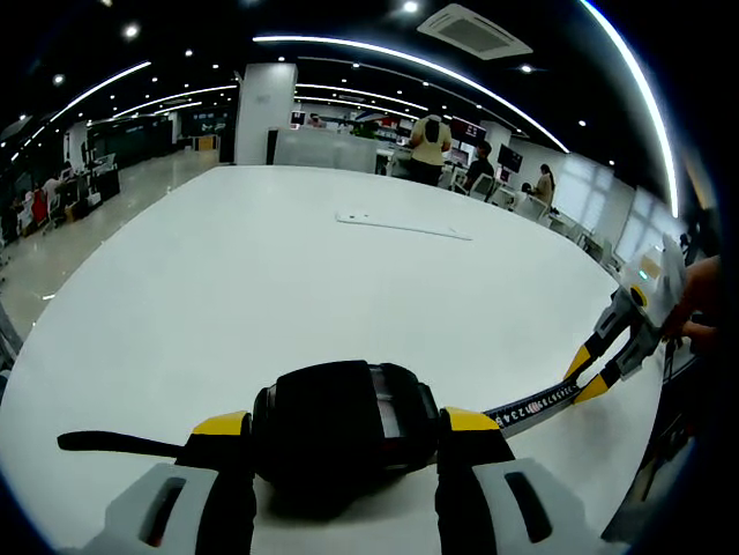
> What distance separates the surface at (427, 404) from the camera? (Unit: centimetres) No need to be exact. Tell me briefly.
That's 9 centimeters.
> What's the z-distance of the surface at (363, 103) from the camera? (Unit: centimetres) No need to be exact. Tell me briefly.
Around 508 centimeters.
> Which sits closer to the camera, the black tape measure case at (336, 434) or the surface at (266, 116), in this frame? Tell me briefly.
the black tape measure case at (336, 434)
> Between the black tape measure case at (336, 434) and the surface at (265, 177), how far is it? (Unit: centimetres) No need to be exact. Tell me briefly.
74 centimeters
